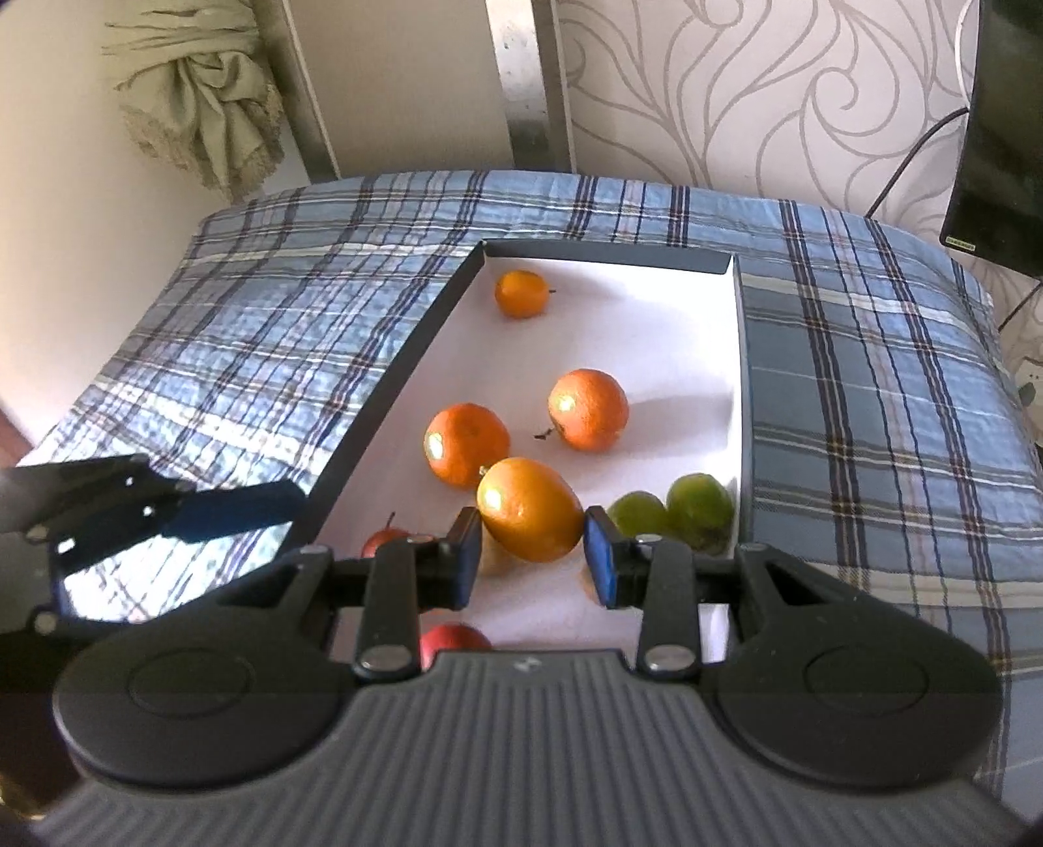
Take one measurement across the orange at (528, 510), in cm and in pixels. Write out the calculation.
Real size ~ 3.4 cm
Opposite edges: (497, 462), (560, 558)
Size in the image = sqrt((560 - 497)**2 + (558 - 462)**2) = 115 px
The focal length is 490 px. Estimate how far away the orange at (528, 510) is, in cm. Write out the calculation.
Depth = focal length * real size / size in the image = 490 * 3.4 / 115 = 14.5 cm
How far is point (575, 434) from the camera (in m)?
0.221
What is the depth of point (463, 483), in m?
0.213
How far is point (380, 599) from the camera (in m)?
0.068
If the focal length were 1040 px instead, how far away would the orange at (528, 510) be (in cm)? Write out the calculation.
Depth = focal length * real size / size in the image = 1040 * 3.4 / 115 = 30.7 cm
